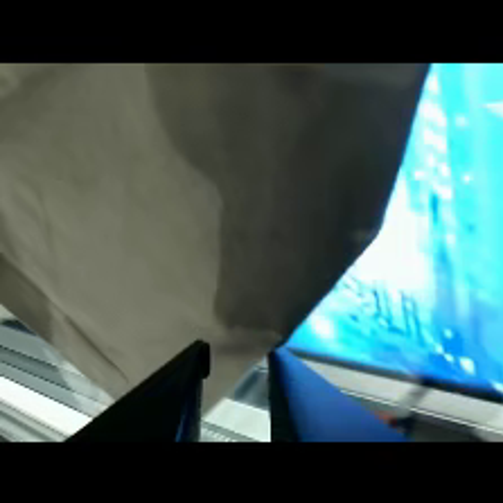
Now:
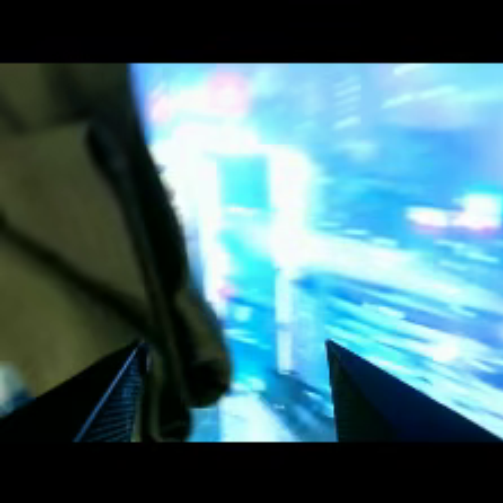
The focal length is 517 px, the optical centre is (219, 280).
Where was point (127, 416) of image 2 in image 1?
on the gripper
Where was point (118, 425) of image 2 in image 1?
on the gripper
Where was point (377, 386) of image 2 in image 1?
on the gripper
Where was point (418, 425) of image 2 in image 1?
on the gripper
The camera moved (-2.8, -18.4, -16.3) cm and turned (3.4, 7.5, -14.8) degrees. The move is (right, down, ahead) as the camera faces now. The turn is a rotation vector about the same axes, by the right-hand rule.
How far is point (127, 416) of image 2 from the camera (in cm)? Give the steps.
In image 1: it moves with the camera, so can't triangulate
Depth by eye ~ 17.1 cm
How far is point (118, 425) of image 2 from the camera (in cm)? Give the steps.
In image 1: it moves with the camera, so can't triangulate
Depth by eye ~ 16.2 cm
